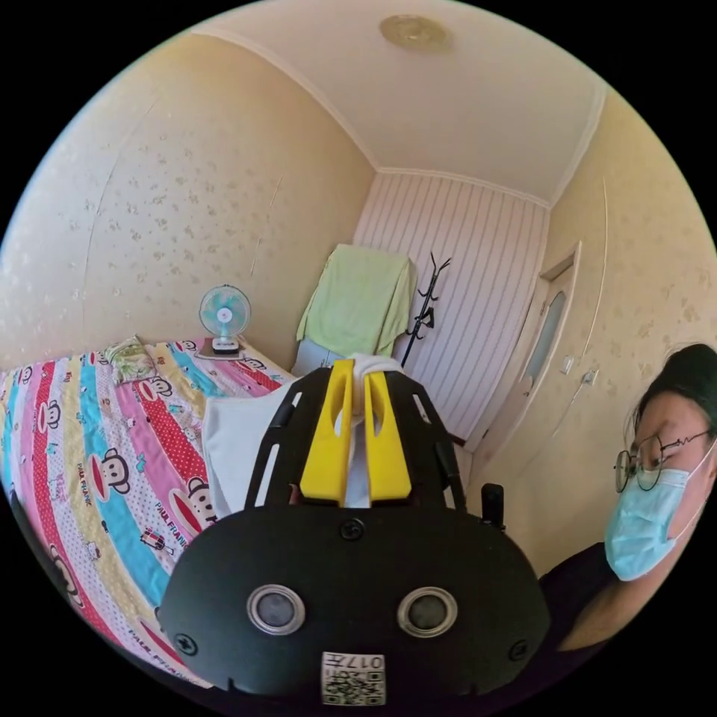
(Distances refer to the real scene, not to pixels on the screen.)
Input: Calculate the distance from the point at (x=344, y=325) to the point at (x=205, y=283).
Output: 1.34m
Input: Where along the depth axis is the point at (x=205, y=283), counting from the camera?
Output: 1.30m
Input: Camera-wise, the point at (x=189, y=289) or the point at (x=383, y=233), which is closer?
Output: the point at (x=189, y=289)
